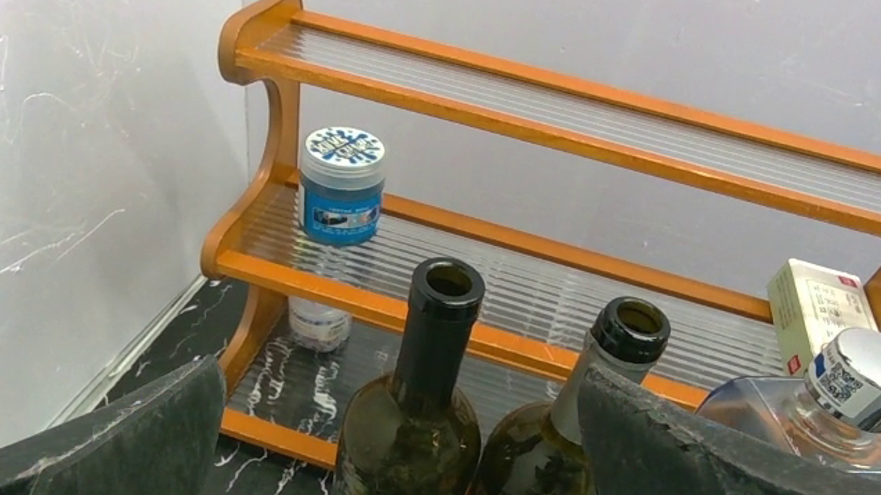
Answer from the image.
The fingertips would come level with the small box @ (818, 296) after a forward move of 8.0 in.
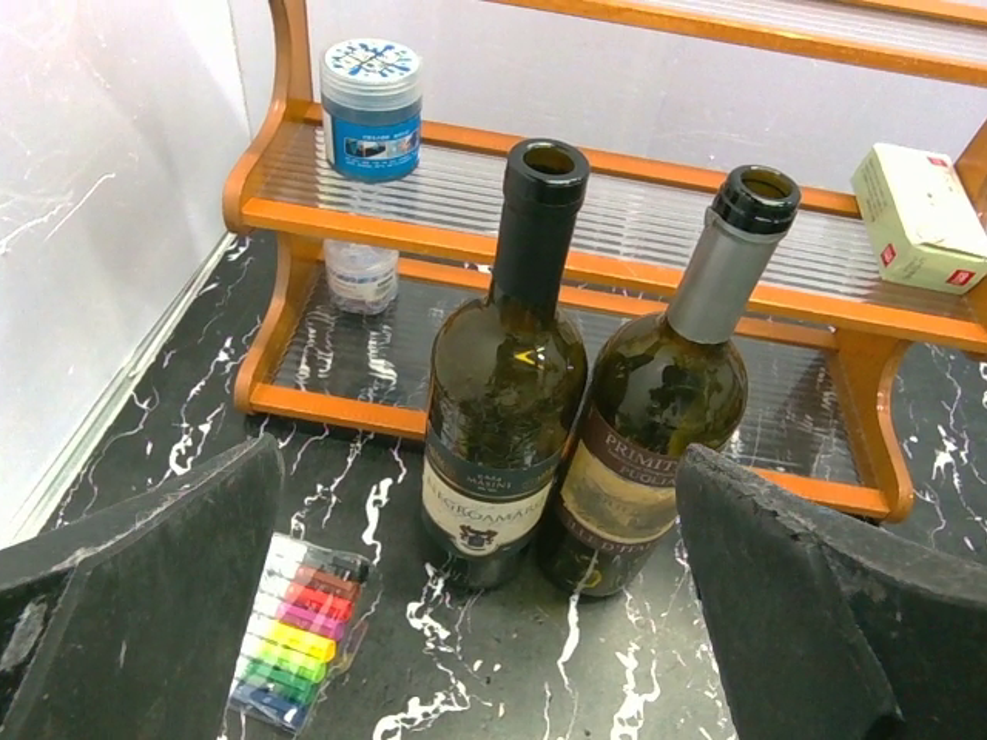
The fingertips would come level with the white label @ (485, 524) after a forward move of 3.3 in.
